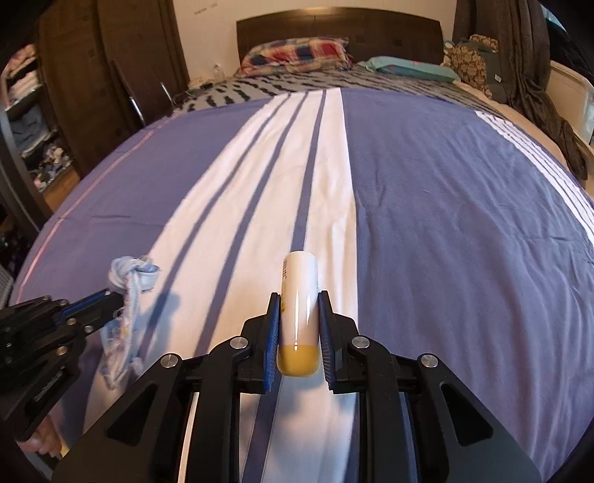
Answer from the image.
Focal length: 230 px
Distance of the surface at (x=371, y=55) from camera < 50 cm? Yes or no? No.
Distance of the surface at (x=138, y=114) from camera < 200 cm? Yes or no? Yes.
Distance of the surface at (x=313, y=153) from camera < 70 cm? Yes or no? Yes.
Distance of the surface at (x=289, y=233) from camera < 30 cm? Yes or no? Yes.
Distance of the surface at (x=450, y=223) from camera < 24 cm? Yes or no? Yes.
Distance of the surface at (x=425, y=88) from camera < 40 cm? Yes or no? No.
